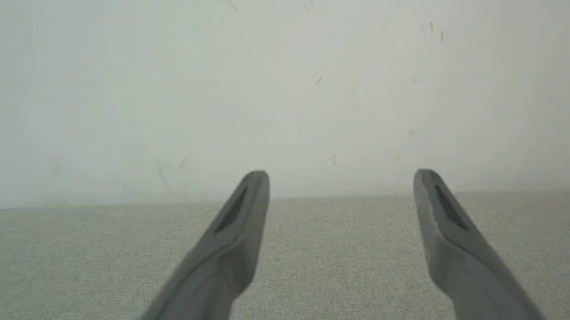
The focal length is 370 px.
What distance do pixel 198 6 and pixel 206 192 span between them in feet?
0.930

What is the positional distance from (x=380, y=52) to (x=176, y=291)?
0.501m

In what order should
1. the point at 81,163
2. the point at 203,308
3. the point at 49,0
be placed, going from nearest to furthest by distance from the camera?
the point at 203,308, the point at 49,0, the point at 81,163

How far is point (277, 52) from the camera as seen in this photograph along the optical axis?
0.521 m

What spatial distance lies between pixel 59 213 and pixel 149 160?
0.492 feet

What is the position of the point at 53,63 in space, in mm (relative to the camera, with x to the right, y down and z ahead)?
(-301, -129, 537)

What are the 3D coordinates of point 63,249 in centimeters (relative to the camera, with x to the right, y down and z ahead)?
(-20.5, 8.3, 39.7)

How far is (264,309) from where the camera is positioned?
0.300 metres

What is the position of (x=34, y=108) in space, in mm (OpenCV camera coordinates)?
(-340, -72, 568)

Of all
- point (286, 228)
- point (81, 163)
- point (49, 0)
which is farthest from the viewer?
point (81, 163)

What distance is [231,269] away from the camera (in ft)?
0.281

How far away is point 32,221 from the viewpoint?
0.460 meters

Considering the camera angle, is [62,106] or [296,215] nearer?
[296,215]

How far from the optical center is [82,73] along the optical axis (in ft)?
1.780

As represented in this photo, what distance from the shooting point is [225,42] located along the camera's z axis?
1.695 ft

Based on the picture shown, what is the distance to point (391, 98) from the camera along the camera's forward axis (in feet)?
1.801

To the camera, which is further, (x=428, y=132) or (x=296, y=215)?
(x=428, y=132)

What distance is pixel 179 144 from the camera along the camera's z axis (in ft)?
1.939

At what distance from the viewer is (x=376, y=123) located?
1.867 ft

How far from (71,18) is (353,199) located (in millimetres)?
426

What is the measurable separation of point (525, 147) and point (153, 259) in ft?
1.918

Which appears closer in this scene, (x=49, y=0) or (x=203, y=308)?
(x=203, y=308)

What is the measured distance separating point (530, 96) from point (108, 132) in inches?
25.67
